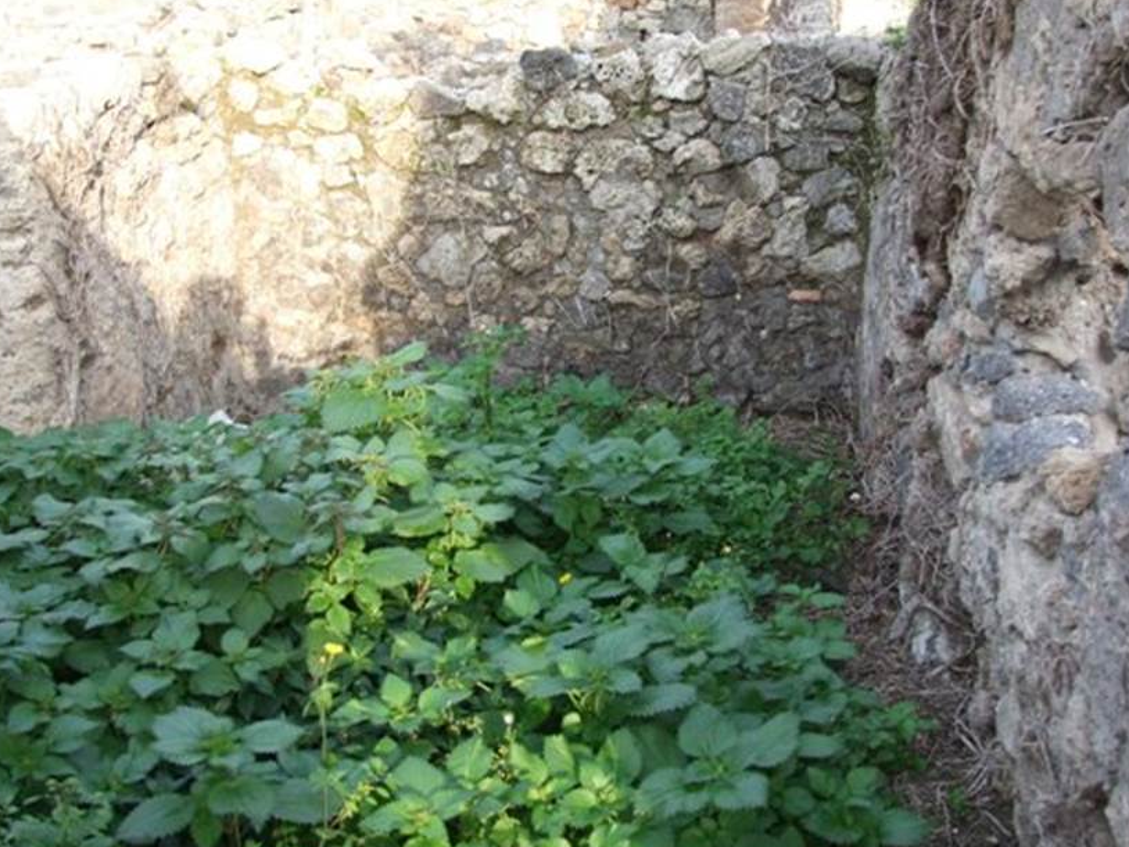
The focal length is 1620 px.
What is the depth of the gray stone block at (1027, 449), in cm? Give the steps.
Edge pixels: (979, 454), (1091, 438)
True size ≈ 22.2 cm
Apparent size = √((1091 − 979)² + (454 − 438)²) = 113 px
Depth = focal length × true size / apparent size = 1620 × 22.2 / 113 = 318.3 cm
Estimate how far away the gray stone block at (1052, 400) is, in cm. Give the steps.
Edge pixels: (991, 408), (1099, 397)
True size ≈ 21.5 cm
Apparent size = √((1099 − 991)² + (408 − 397)²) = 109 px
Depth = focal length × true size / apparent size = 1620 × 21.5 / 109 = 319.5 cm
